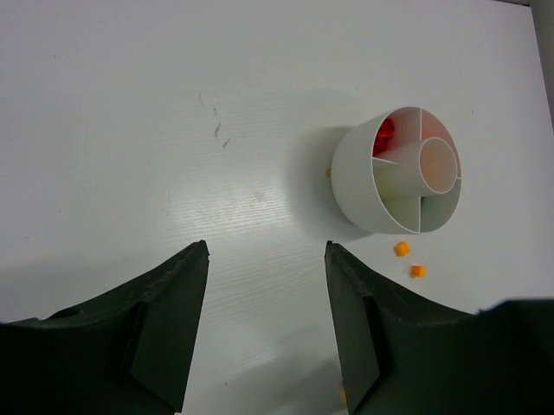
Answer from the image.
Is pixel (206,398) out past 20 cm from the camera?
yep

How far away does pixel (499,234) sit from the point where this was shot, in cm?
about 60.3 cm

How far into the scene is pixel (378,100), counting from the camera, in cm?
about 49.1 cm

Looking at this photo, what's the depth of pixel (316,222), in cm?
about 42.5 cm

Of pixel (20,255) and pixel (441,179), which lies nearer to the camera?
pixel (20,255)

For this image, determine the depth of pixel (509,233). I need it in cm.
about 61.9 cm

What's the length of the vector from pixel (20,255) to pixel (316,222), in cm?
about 30.1 cm

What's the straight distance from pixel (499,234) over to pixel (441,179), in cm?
about 30.9 cm

